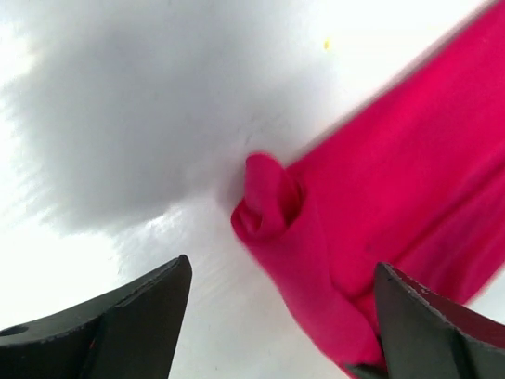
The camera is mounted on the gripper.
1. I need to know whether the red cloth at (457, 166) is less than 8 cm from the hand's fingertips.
Nope.
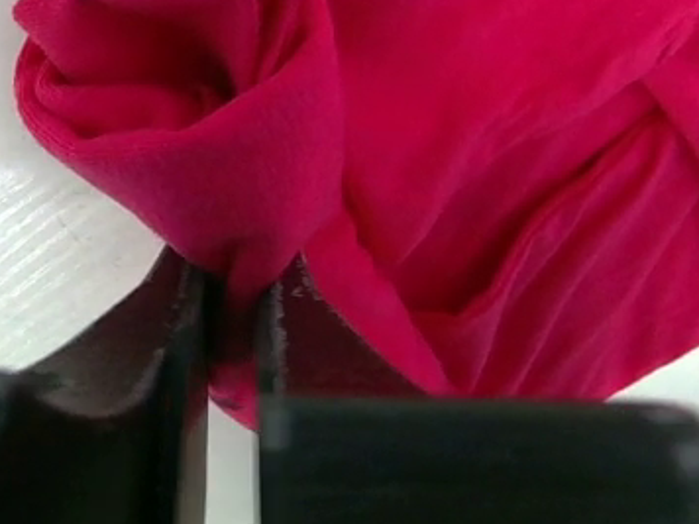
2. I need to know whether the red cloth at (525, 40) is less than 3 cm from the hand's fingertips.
Nope.
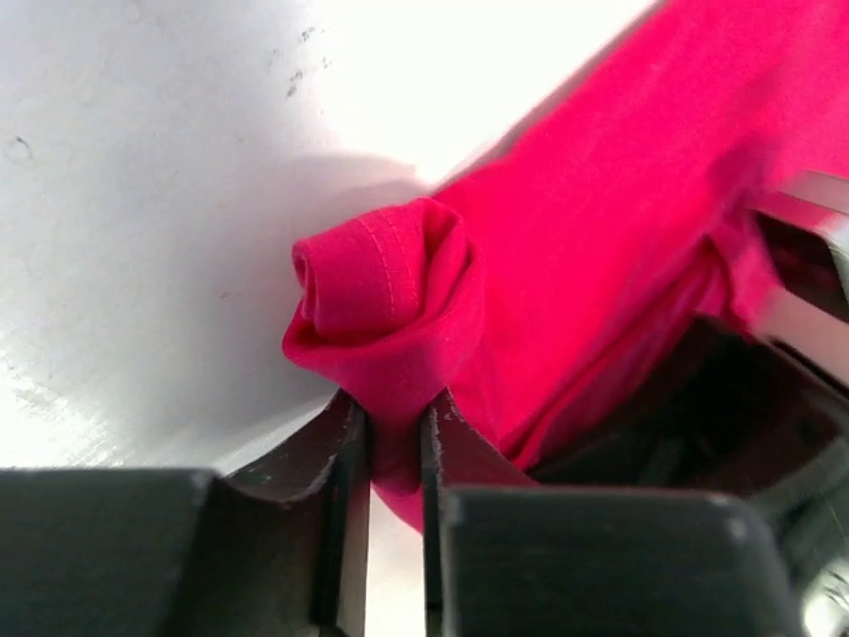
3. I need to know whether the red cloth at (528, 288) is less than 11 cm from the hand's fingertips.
Yep.
